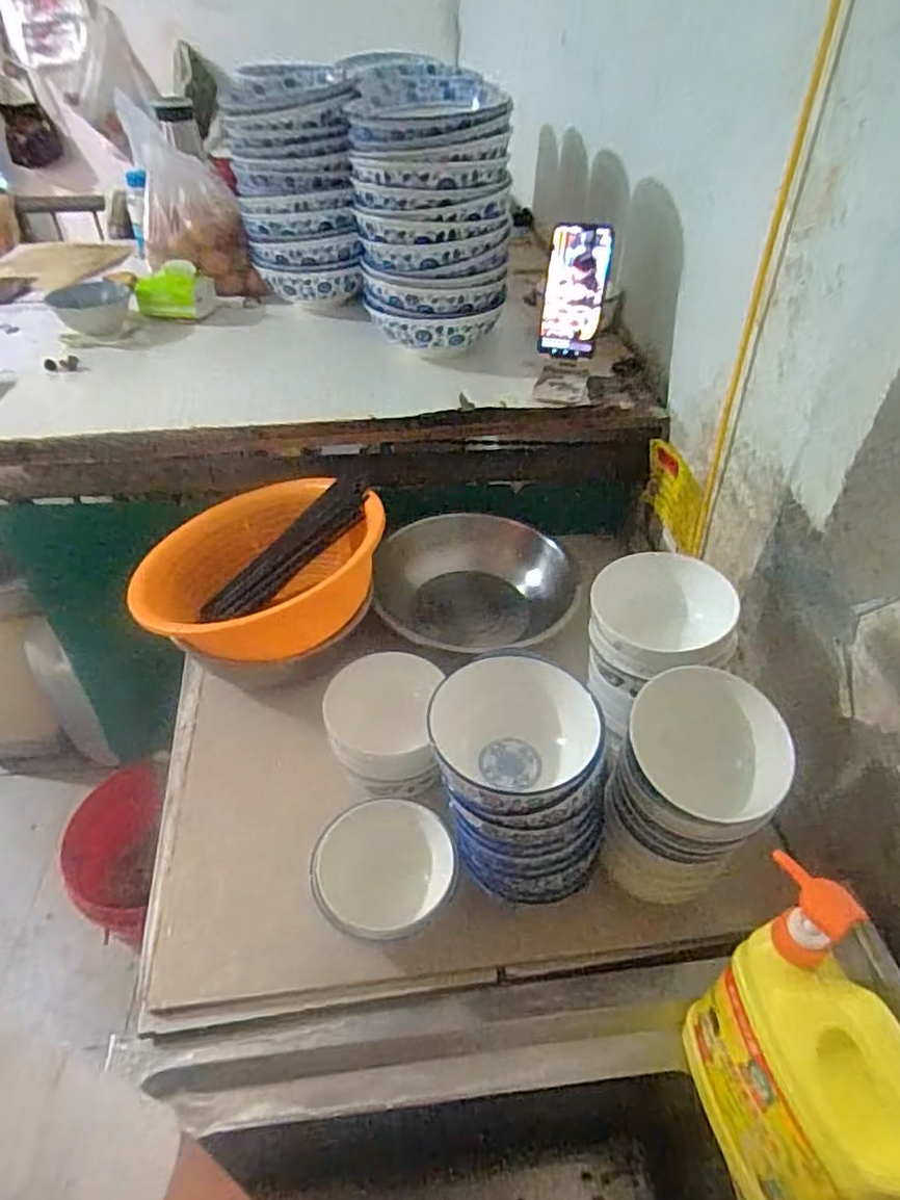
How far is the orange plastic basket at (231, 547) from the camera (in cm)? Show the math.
Edges: (129, 580), (372, 580)
Physical size ≈ 28.0 cm
Apparent size = 372 - 129 = 243 px
Focal length ≈ 680 px
Depth = focal length · physical size / apparent size = 680 · 28.0 / 243 = 78.4 cm
